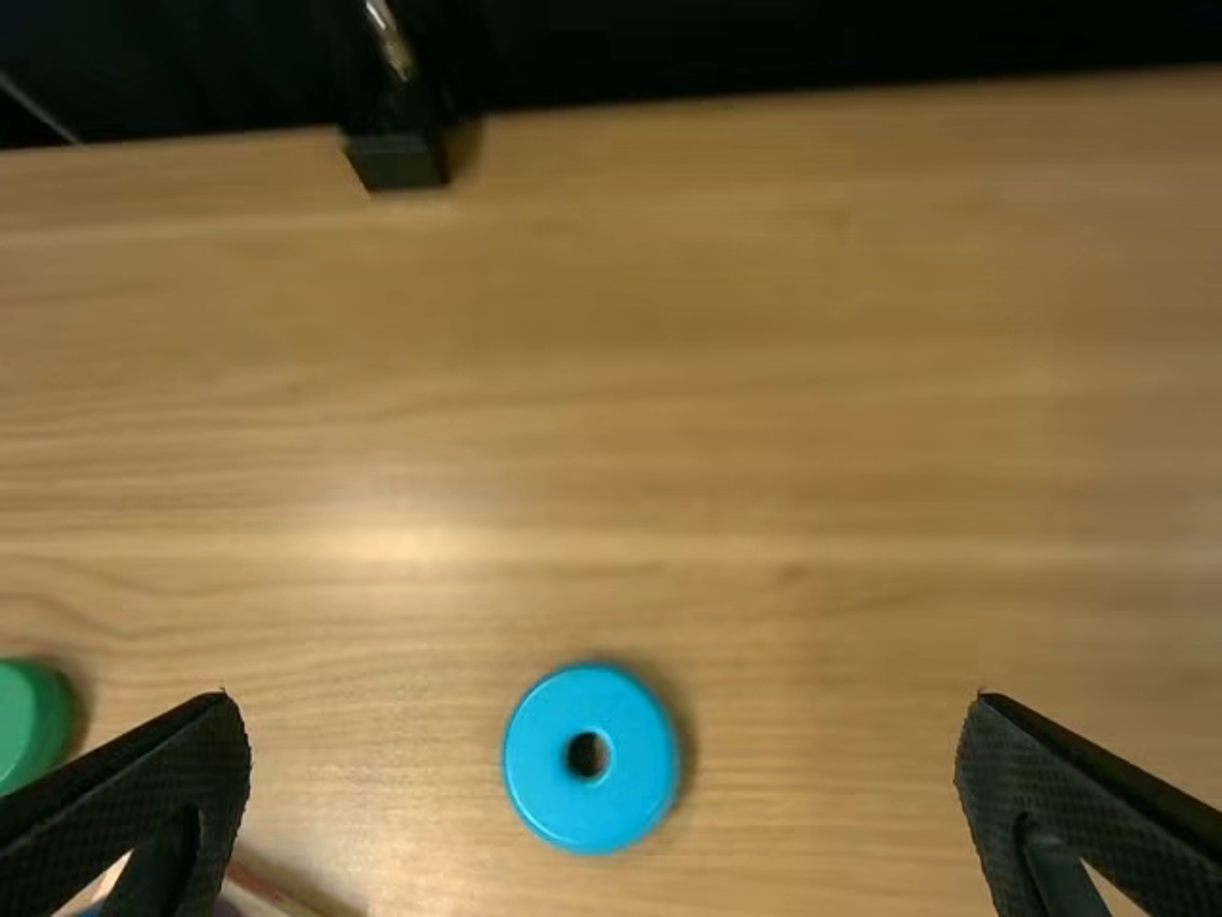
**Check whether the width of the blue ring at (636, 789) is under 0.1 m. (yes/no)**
yes

